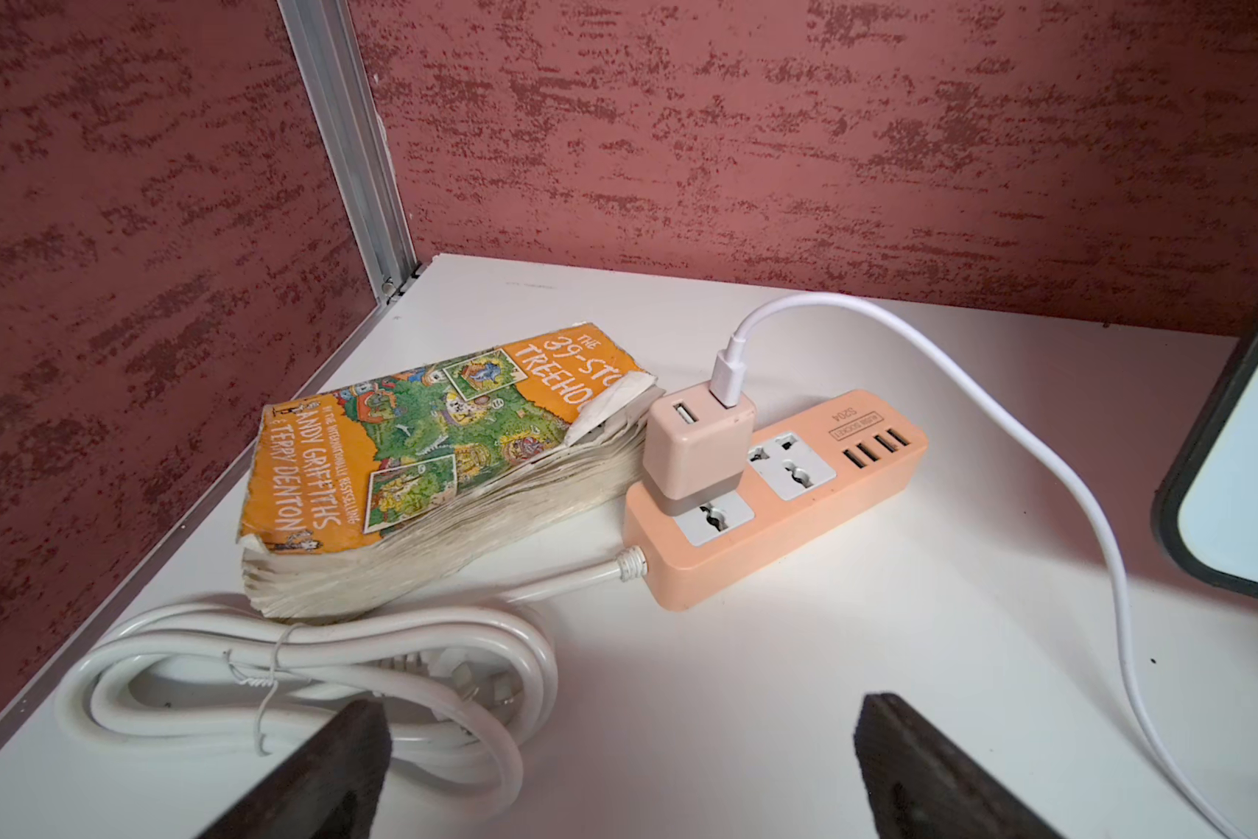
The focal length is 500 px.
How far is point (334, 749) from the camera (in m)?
0.079
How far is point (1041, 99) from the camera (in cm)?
32.3
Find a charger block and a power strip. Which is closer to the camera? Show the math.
Charger block: pixel (697, 451), depth ~ 19.5 cm
Power strip: pixel (802, 497), depth ~ 22.9 cm
Compare the depths: 19.5 < 22.9
Closer to the camera: charger block
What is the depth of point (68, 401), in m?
0.242
